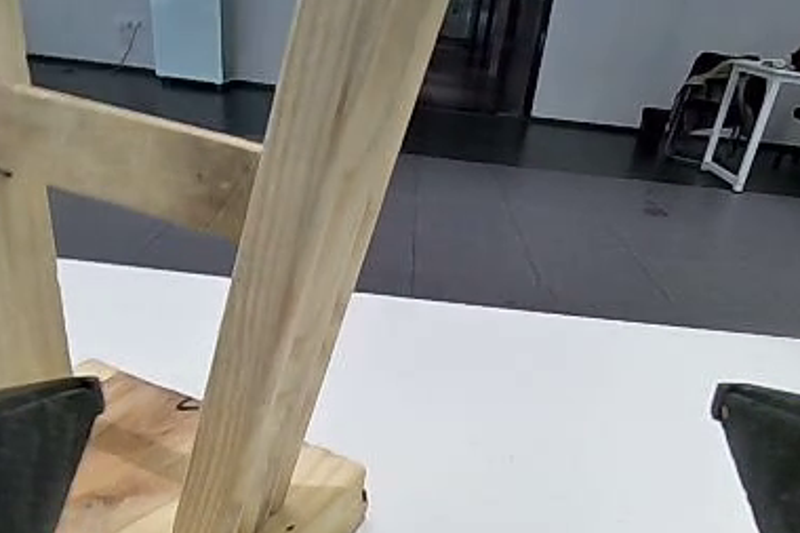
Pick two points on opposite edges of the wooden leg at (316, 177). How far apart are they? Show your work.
Physical size ≈ 3.2 cm
Opposite edges: (262, 159), (382, 199)
Size in pixels = √((382 − 262)² + (199 − 159)²) = 126 px
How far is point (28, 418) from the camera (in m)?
0.080
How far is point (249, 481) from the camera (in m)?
0.180
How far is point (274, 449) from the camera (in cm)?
18.4
